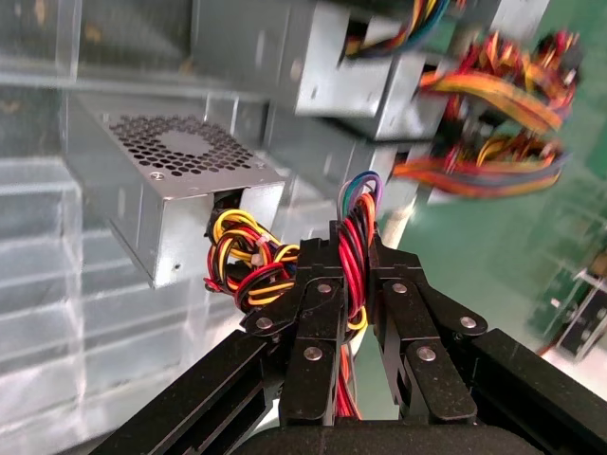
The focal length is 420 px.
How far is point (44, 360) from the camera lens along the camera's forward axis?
1.386 ft

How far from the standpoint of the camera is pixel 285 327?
0.104m

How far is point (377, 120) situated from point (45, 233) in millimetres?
294

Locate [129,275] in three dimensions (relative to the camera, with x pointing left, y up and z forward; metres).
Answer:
(0.176, -0.049, 0.427)

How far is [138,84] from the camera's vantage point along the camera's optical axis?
0.331 metres

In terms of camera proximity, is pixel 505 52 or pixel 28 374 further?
pixel 28 374

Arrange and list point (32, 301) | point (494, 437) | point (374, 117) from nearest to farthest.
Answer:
point (494, 437), point (374, 117), point (32, 301)

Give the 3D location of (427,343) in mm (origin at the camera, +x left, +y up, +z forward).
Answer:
(-28, -27, 93)

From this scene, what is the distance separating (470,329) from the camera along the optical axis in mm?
98

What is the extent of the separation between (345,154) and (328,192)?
0.138 feet

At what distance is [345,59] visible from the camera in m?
0.268

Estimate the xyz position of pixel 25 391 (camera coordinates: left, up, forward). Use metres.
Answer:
(0.279, -0.165, 0.425)

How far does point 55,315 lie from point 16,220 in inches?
4.13

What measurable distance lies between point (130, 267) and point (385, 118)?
28.7cm

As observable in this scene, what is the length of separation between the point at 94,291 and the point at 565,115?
46.2 cm

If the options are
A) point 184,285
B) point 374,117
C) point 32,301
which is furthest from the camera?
point 184,285

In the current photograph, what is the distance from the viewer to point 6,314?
373mm

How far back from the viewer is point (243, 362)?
0.092 m

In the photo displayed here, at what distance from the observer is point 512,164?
35.1cm

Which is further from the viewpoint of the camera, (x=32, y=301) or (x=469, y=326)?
(x=32, y=301)

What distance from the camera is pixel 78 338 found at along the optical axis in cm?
43.0

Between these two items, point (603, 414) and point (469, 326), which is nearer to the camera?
point (603, 414)
